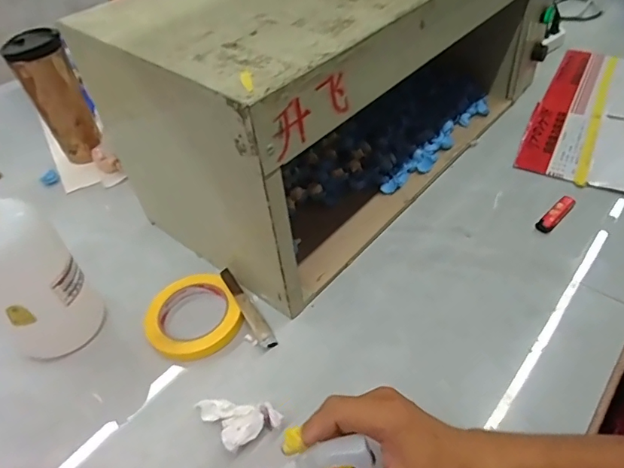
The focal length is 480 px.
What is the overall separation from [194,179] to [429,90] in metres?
0.47

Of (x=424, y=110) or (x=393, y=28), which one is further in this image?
(x=424, y=110)

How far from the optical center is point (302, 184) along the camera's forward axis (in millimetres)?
679

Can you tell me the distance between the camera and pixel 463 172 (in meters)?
0.72

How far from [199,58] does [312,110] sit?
107mm

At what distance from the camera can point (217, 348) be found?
0.54 m

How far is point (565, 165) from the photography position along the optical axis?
0.69 meters

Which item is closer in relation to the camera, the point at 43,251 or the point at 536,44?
the point at 43,251

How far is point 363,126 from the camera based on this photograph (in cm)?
77.6

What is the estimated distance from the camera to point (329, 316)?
558mm

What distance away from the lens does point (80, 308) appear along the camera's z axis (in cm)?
57.5

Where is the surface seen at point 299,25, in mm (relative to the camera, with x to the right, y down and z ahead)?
(-11, -199, 461)

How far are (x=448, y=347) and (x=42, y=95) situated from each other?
2.154ft

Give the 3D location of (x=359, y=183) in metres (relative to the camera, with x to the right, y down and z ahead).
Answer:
(0.069, -0.072, 0.686)

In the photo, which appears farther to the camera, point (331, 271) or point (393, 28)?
point (331, 271)

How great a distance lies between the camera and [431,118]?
76.2 cm

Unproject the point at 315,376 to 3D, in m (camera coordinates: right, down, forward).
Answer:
(0.005, 0.152, 0.516)

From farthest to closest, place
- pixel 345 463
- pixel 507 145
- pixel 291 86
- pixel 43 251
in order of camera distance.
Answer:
pixel 507 145, pixel 43 251, pixel 291 86, pixel 345 463

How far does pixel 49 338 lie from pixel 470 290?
1.579 ft

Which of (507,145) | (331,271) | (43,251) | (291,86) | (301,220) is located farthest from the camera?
(507,145)

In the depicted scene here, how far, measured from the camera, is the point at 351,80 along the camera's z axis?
445 millimetres

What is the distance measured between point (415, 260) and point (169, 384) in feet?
1.04

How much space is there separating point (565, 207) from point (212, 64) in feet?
1.59
